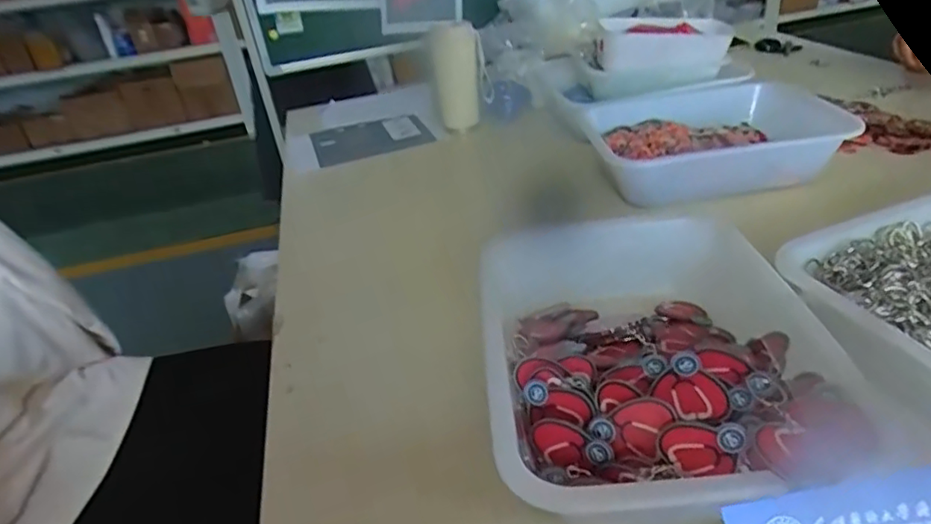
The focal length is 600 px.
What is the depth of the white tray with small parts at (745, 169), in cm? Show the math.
Opposite edges: (600, 160), (862, 120)
Actual span ~ 37.5 cm
Span in the image = sqrt((862 - 600)**2 + (160 - 120)**2) = 265 px
Distance from the camera = focal length * actual span / span in the image = 600 * 37.5 / 265 = 84.9 cm
